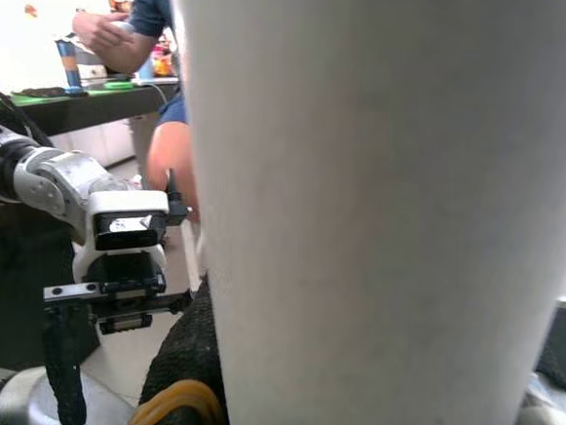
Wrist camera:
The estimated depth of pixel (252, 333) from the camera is 2.4 in.
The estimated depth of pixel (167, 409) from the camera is 2.5 in.
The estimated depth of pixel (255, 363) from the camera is 2.5 in.
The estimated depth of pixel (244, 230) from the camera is 2.3 in.
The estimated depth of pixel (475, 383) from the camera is 2.3 in.
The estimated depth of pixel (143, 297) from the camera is 11.1 in.
